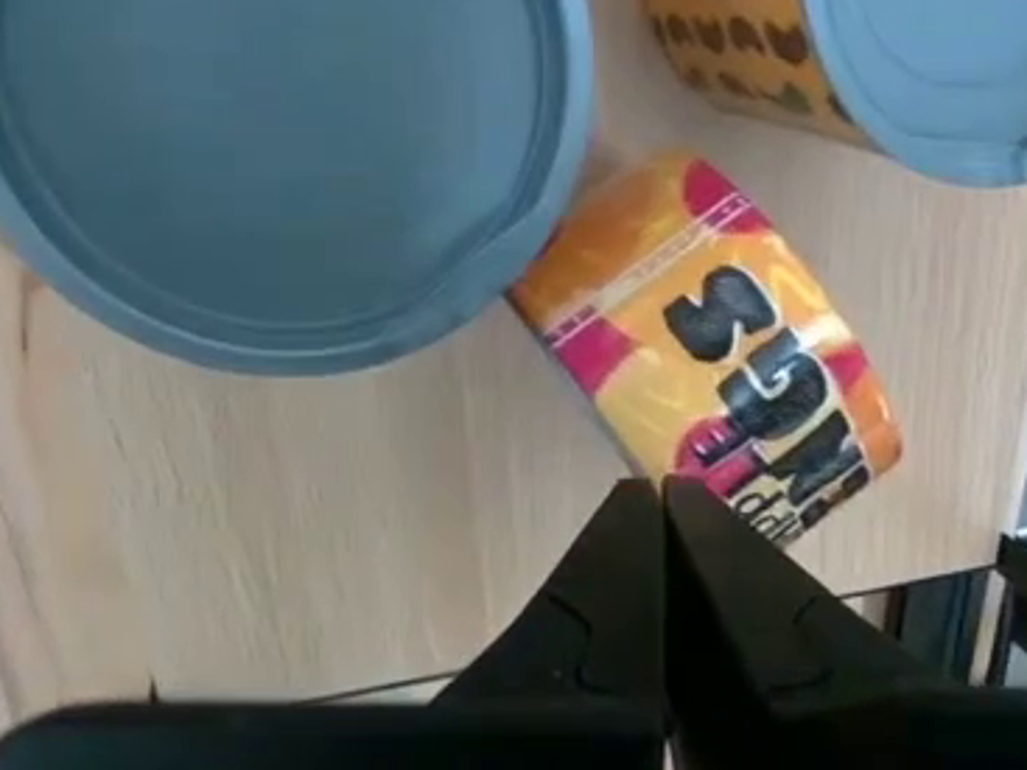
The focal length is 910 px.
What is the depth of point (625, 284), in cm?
11.4
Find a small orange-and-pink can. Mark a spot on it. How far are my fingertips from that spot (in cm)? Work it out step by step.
Where the fingertips would meet: at (647, 519), depth ≈ 10.9 cm
Small orange-and-pink can: at (670, 295), depth ≈ 11.3 cm
Forward = object depth - fingertip depth = 11.3 - 10.9 = 0.4 cm
Right of the fingertips ≈ 0.3 cm
Down from the fingertips ≈ -2.7 cm
Total distance = √(forward² + right² + down²) = √(0.4² + 0.3² + (-2.7)²) = 2.7 cm
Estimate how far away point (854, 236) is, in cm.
18.1
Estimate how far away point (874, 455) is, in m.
0.125
